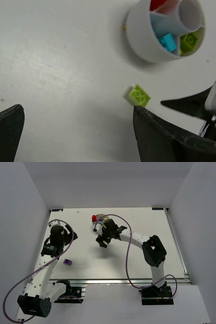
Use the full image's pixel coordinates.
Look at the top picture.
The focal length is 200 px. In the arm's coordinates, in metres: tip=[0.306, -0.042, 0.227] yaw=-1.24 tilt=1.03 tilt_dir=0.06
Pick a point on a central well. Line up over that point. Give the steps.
Central well: pixel (190, 13)
Where the gripper would land: (31, 106)
Error right in the picture ≈ 0.277 m
Error up in the picture ≈ 0.180 m
Picture right, in the arm's axes = (cos(yaw), sin(yaw)) = (cos(-1.24), sin(-1.24)) = (0.325, -0.946)
Picture up, in the arm's axes = (-sin(yaw), cos(yaw)) = (0.946, 0.325)
Move = error right × picture right + error up × picture up = 0.277 × (0.325, -0.946) + 0.180 × (0.946, 0.325) = (0.260, -0.204) m
Goal = tip + move = (0.306, -0.042) + (0.260, -0.204) = (0.566, -0.246) m
Length of the move = √(0.260² + (-0.204)²) = 0.330 m
Lined up before the move (within 0.02 m)? 0.330 ≥ 0.02, so no
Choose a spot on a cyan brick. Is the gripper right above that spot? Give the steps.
Cyan brick: pixel (167, 43)
Where the gripper would land: (31, 106)
Error right in the picture ≈ 0.229 m
Error up in the picture ≈ 0.118 m
Picture right, in the arm's axes = (cos(yaw), sin(yaw)) = (cos(-1.24), sin(-1.24)) = (0.325, -0.946)
Picture up, in the arm's axes = (-sin(yaw), cos(yaw)) = (0.946, 0.325)
Move = error right × picture right + error up × picture up = 0.229 × (0.325, -0.946) + 0.118 × (0.946, 0.325) = (0.186, -0.178) m
Goal = tip + move = (0.306, -0.042) + (0.186, -0.178) = (0.492, -0.220) m
Length of the move = √(0.186² + (-0.178)²) = 0.257 m
Lined up (within 0.02 m)? 0.257 ≥ 0.02, so no
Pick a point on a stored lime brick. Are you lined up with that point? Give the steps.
Stored lime brick: pixel (188, 41)
Where the gripper would land: (31, 106)
Error right in the picture ≈ 0.298 m
Error up in the picture ≈ 0.132 m
Picture right, in the arm's axes = (cos(yaw), sin(yaw)) = (cos(-1.24), sin(-1.24)) = (0.325, -0.946)
Picture up, in the arm's axes = (-sin(yaw), cos(yaw)) = (0.946, 0.325)
Move = error right × picture right + error up × picture up = 0.298 × (0.325, -0.946) + 0.132 × (0.946, 0.325) = (0.222, -0.239) m
Goal = tip + move = (0.306, -0.042) + (0.222, -0.239) = (0.528, -0.281) m
Length of the move = √(0.222² + (-0.239)²) = 0.326 m
Lined up (within 0.02 m)? 0.326 ≥ 0.02, so no
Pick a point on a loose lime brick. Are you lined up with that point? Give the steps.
Loose lime brick: pixel (139, 95)
Where the gripper would land: (31, 106)
Error right in the picture ≈ 0.220 m
Error up in the picture ≈ 0.022 m
Picture right, in the arm's axes = (cos(yaw), sin(yaw)) = (cos(-1.24), sin(-1.24)) = (0.325, -0.946)
Picture up, in the arm's axes = (-sin(yaw), cos(yaw)) = (0.946, 0.325)
Move = error right × picture right + error up × picture up = 0.220 × (0.325, -0.946) + 0.022 × (0.946, 0.325) = (0.092, -0.201) m
Goal = tip + move = (0.306, -0.042) + (0.092, -0.201) = (0.398, -0.243) m
Length of the move = √(0.092² + (-0.201)²) = 0.221 m
Lined up (within 0.02 m)? 0.221 ≥ 0.02, so no
